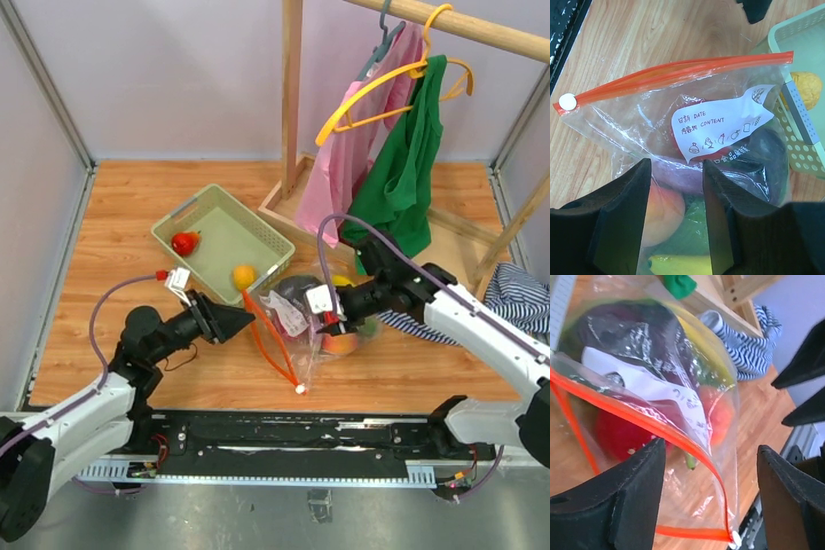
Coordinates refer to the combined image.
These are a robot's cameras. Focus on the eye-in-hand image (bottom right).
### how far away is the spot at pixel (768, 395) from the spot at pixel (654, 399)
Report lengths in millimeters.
About 472 mm.

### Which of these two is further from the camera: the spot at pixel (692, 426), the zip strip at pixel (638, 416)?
The spot at pixel (692, 426).

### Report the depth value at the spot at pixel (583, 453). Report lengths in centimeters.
About 26.4 cm.

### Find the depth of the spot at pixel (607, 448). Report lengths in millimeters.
About 252 mm.

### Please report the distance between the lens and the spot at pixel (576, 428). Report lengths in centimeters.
About 18.1 cm.

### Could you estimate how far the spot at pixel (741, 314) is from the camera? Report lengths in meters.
About 0.626 m.

